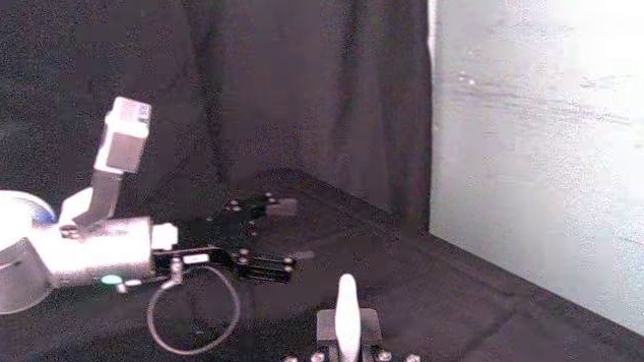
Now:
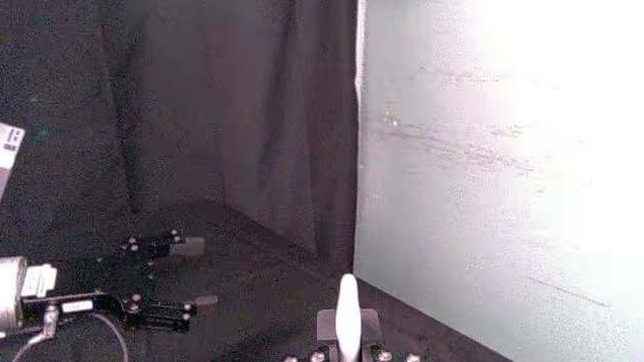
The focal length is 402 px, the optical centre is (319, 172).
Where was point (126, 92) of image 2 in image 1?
[209, 68]
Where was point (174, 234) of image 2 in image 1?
[268, 196]
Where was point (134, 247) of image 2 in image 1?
[236, 208]
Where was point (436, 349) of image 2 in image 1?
[522, 304]
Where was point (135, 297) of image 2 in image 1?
[242, 251]
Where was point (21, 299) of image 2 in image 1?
[153, 252]
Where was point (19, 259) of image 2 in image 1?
[147, 219]
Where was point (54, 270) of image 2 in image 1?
[175, 228]
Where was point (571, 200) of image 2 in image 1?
out of view
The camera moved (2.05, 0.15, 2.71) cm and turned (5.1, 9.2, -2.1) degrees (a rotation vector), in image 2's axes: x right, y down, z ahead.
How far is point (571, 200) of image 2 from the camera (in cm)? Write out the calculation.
In image 1: out of view, so can't triangulate
Depth ≈ 64.1 cm
